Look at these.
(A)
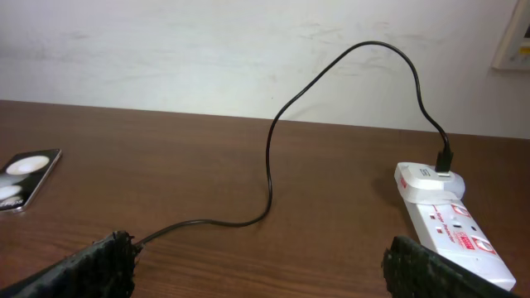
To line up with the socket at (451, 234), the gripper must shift right.
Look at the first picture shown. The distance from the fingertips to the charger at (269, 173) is 33.5cm.
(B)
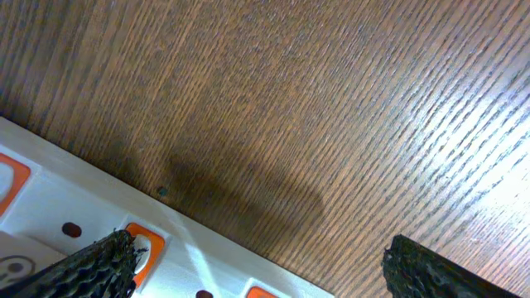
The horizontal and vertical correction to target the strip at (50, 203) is 7.7cm to the left and 1.3cm up.
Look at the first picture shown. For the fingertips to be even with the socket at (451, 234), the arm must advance 15.7cm.
